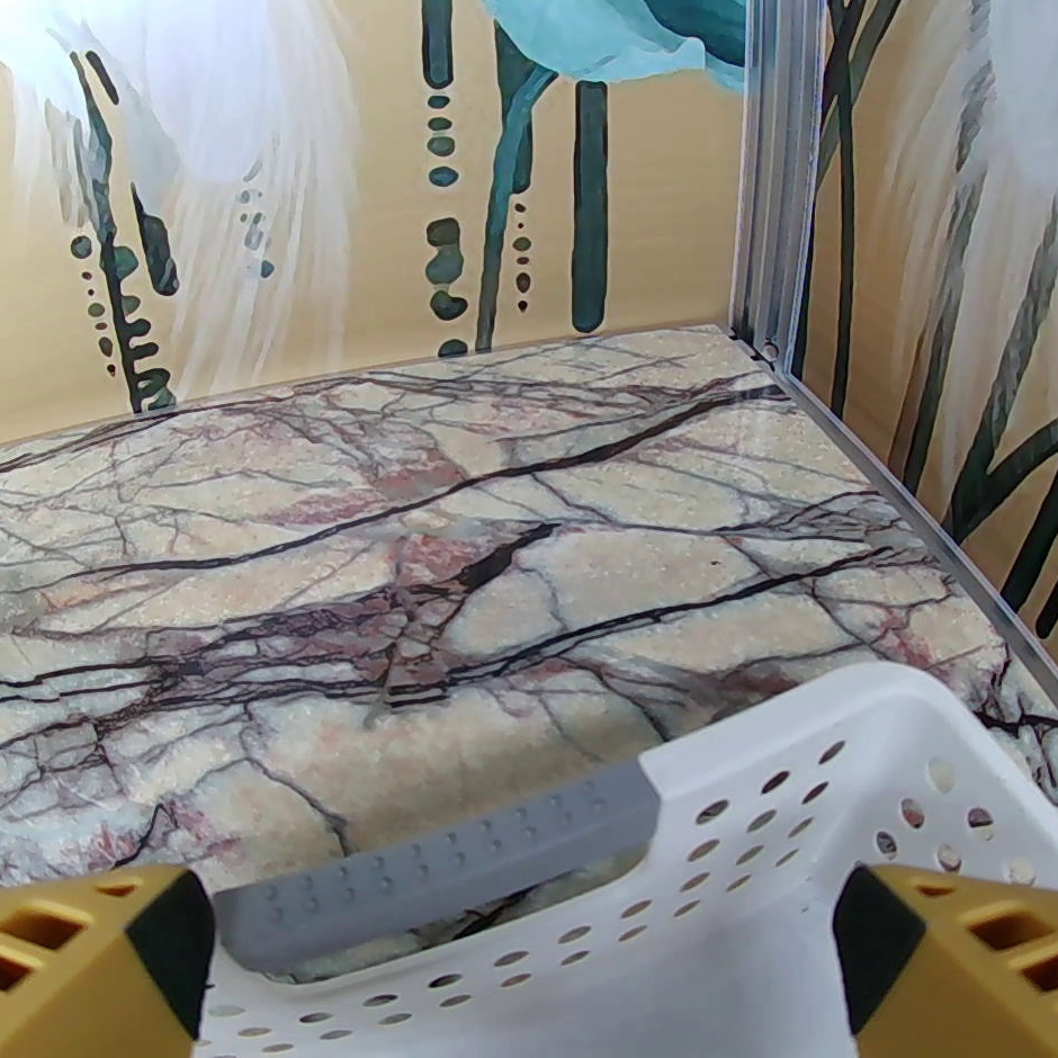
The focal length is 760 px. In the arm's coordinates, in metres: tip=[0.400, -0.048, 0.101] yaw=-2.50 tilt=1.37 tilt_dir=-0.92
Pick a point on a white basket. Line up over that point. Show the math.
White basket: pixel (708, 951)
Spot straight below the gripper: (552, 1002)
Offset right in the picture ≈ 0.040 m
Offset up in the picture ≈ 0.012 m
Picture right, in the arm's axes = (cos(yaw), sin(yaw)) = (cos(-2.50), sin(-2.50)) = (-0.801, -0.598)
Picture up, in the arm's axes = (-sin(yaw), cos(yaw)) = (0.598, -0.801)
Move = offset right · picture right + offset up · picture up = 0.040 · (-0.801, -0.598) + 0.012 · (0.598, -0.801) = (-0.025, -0.034) m
New position = tip + move = (0.400, -0.048) + (-0.025, -0.034) = (0.375, -0.082) m
Length of the move = √((-0.025)² + (-0.034)²) = 0.042 m
Already lined up (within 0.02 m)? 0.042 ≥ 0.02, so no
